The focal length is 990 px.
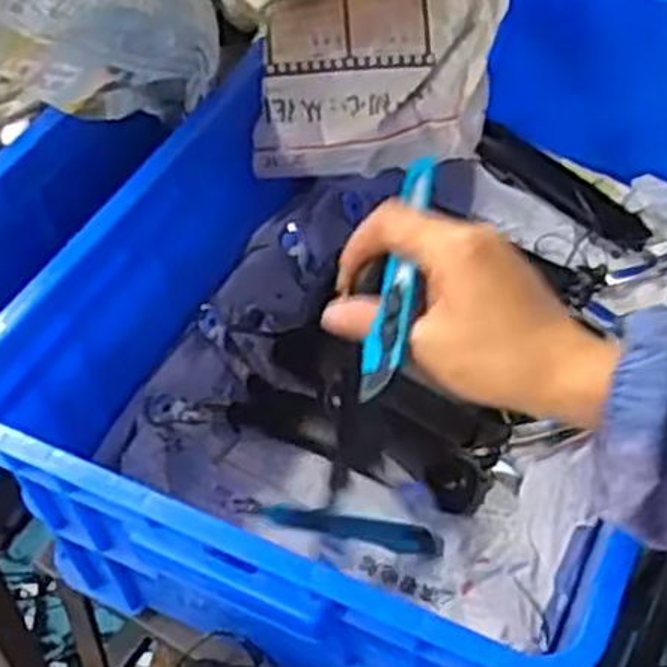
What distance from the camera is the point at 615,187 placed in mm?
826

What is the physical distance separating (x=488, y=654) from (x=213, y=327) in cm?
34.6

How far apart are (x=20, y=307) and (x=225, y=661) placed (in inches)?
10.01

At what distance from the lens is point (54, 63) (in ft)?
1.784

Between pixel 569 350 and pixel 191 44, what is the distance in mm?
317

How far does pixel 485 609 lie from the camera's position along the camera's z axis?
1.878ft

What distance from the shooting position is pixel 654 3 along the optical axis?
721 millimetres

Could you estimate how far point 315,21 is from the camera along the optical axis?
65.7cm

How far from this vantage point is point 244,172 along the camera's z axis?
27.07 inches

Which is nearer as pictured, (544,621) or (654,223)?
(544,621)

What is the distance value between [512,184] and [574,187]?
0.051 meters

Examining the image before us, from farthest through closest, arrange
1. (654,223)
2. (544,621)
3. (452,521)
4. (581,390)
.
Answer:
(654,223)
(452,521)
(544,621)
(581,390)

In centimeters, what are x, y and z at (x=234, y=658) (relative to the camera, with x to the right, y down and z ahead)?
(-6.2, 20.4, 61.5)

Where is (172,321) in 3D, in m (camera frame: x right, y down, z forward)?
(-0.110, -0.008, 0.681)

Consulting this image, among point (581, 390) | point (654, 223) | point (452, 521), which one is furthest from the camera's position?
point (654, 223)

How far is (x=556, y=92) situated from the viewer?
31.98 inches

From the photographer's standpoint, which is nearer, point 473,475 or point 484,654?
point 484,654

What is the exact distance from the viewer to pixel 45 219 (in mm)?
618

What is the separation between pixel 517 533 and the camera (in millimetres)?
606

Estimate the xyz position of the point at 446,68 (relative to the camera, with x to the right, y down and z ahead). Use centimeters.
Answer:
(7.5, -17.6, 66.1)

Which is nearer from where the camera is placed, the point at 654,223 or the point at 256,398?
the point at 256,398

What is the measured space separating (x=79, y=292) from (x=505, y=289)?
0.885 feet

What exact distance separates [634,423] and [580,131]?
0.495 meters
